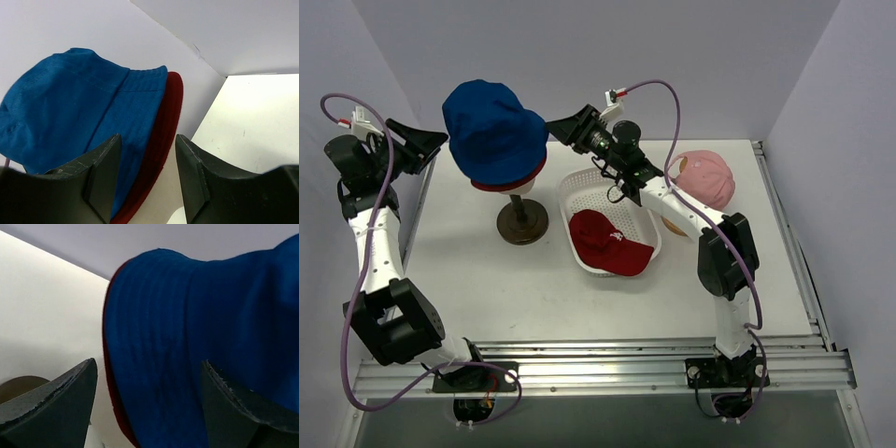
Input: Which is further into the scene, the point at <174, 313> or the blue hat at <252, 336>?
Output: The point at <174, 313>
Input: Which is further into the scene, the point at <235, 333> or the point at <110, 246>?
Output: The point at <110, 246>
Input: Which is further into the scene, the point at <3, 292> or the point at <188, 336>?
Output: The point at <3, 292>
